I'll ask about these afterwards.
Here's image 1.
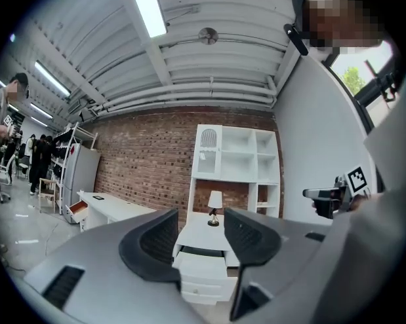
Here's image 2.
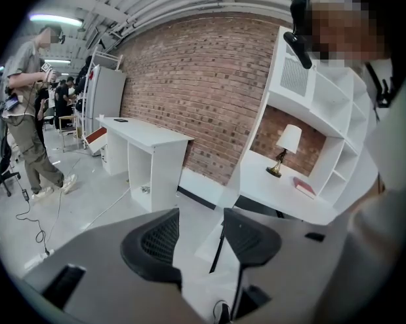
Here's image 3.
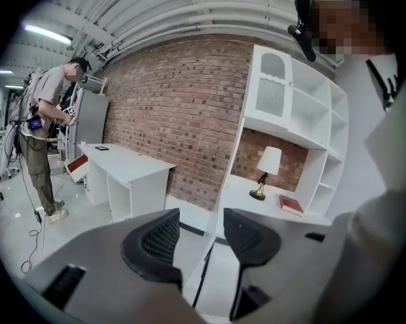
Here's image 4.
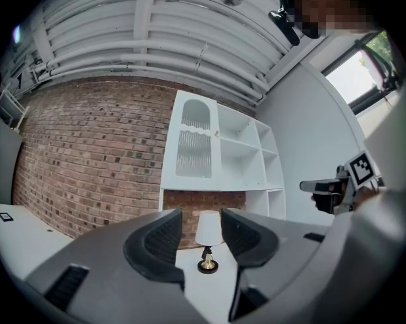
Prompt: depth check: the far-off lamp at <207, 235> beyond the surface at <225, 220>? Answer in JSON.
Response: {"result": true}

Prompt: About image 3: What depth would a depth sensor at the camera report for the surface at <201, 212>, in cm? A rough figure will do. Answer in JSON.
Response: {"result_cm": 104}

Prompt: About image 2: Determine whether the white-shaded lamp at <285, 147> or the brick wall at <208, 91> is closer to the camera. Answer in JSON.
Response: {"result": "white-shaded lamp"}

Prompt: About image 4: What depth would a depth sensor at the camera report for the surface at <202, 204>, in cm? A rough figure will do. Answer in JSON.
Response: {"result_cm": 76}

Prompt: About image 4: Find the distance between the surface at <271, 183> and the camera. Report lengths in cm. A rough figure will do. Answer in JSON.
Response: {"result_cm": 86}

